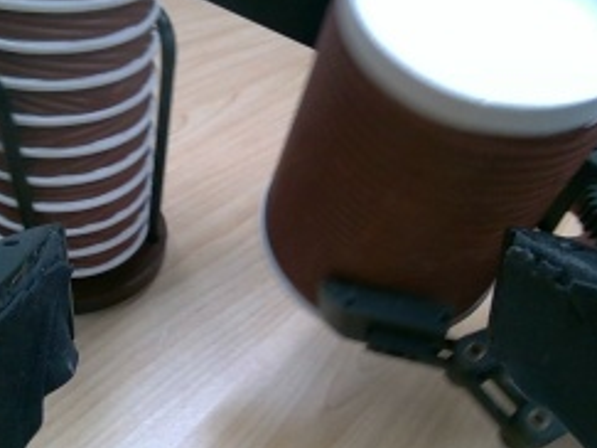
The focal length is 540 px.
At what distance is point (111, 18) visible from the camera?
0.597ft

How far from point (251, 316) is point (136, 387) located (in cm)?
7.2

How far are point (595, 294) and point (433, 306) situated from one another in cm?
8.6

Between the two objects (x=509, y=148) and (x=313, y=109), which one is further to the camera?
(x=313, y=109)

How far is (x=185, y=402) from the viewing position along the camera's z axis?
0.230 meters

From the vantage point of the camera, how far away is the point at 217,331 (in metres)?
0.266

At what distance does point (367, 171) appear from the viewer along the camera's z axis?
5.71 inches

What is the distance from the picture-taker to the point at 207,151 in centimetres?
38.7

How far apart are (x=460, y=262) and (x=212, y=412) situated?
132 mm

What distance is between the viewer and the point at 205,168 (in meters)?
0.371

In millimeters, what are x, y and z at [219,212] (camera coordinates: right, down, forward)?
(-51, -7, 337)

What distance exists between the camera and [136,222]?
25.9 cm

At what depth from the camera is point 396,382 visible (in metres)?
0.268

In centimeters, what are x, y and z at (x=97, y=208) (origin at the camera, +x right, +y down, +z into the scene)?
(-8.9, -0.7, 22.8)

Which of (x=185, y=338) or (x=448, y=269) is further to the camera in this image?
(x=185, y=338)

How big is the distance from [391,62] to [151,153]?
0.508 ft

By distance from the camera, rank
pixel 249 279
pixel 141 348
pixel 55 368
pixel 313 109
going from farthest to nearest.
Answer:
1. pixel 249 279
2. pixel 141 348
3. pixel 313 109
4. pixel 55 368

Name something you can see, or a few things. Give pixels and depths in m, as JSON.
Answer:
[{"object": "ribbed brown paper cup", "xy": [445, 161], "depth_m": 0.134}]
